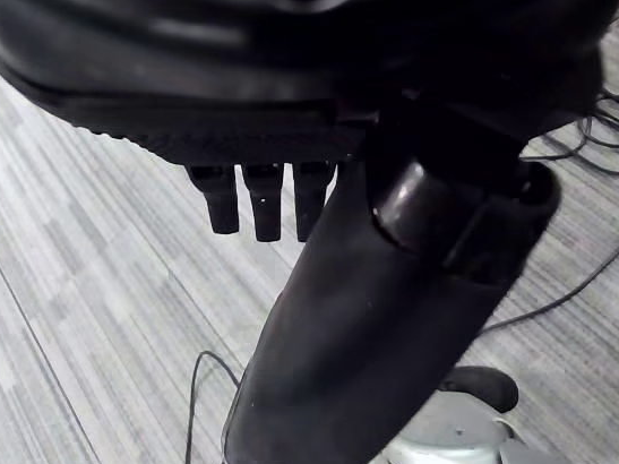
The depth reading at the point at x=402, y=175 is 5 centimetres.
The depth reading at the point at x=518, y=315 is 58 centimetres.
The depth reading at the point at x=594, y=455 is 52 centimetres.
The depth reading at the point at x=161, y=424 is 69 centimetres.
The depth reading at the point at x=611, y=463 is 51 centimetres.
